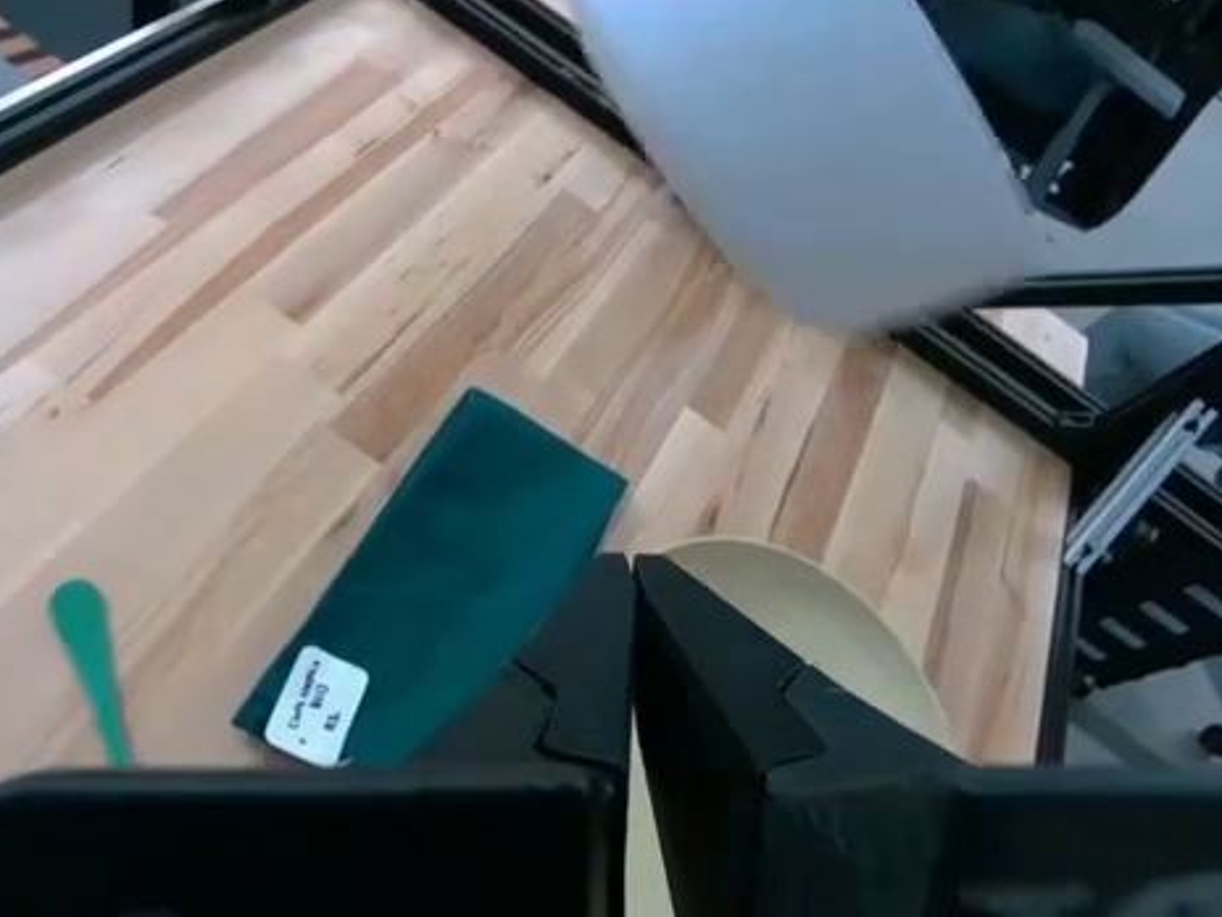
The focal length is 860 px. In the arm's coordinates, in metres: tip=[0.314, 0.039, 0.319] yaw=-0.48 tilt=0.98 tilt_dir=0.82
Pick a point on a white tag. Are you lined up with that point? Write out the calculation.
White tag: at (325, 689)
Where the gripper would land if lowered straight down: (315, 882)
Offset right in the image ≈ -0.010 m
Offset up in the image ≈ 0.080 m
Image right, in the arm's axes = (cos(yaw), sin(yaw)) = (cos(-0.48), sin(-0.48)) = (0.887, -0.462)
Image up, in the arm's axes = (-sin(yaw), cos(yaw)) = (0.462, 0.887)
Move = offset right × image right + offset up × image up = -0.010 × (0.887, -0.462) + 0.080 × (0.462, 0.887) = (0.028, 0.076) m
Target = tip + move = (0.314, 0.039) + (0.028, 0.076) = (0.342, 0.115) m
Length of the move = √(0.028² + 0.076²) = 0.081 m
Lined up (within 0.02 m)? 0.081 ≥ 0.02, so no
